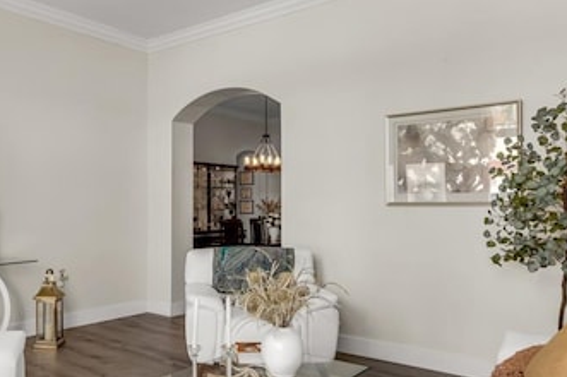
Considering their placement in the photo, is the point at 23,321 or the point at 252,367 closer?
the point at 252,367

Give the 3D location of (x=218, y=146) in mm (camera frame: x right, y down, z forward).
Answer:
(-1215, -756, 9461)

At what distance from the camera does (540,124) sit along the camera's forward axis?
3.34 metres

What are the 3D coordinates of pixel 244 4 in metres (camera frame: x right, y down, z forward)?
(-0.38, -1.65, 4.75)

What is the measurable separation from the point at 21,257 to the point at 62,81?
1.70 meters

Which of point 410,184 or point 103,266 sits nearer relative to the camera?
point 410,184

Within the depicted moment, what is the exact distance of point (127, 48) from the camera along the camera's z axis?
17.8 feet

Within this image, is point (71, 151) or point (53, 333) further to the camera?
point (71, 151)

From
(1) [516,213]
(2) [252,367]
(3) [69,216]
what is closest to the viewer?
(2) [252,367]

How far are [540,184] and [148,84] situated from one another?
3.95 m

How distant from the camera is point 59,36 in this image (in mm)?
4695

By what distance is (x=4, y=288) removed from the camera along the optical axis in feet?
12.1

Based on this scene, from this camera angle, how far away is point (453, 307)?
396 centimetres

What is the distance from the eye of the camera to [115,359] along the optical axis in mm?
3849

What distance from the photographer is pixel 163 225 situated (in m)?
5.50

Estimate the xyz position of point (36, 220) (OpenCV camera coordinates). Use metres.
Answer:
(-2.23, 0.29, 4.44)

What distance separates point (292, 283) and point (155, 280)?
134 inches

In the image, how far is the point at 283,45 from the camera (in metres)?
4.76

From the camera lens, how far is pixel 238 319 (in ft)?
11.2

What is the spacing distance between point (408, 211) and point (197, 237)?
540 cm

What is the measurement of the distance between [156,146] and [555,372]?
4.34m

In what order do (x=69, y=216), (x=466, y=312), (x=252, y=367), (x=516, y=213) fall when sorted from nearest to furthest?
(x=252, y=367), (x=516, y=213), (x=466, y=312), (x=69, y=216)

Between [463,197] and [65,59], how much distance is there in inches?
143
